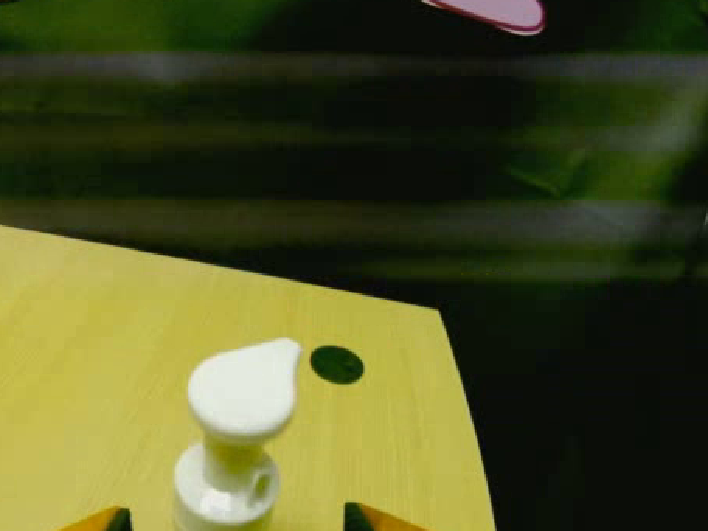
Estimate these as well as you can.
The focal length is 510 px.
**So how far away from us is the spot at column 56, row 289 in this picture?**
495 millimetres

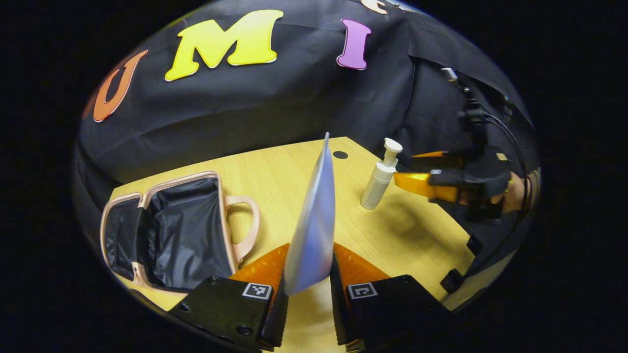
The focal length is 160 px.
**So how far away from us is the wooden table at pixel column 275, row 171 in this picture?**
446 millimetres

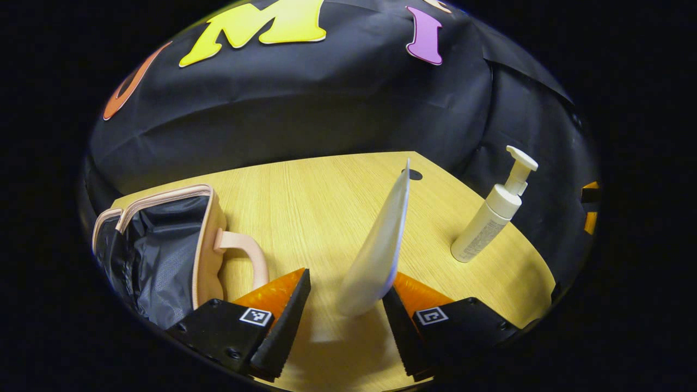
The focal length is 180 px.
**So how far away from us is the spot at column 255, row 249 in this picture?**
144 millimetres

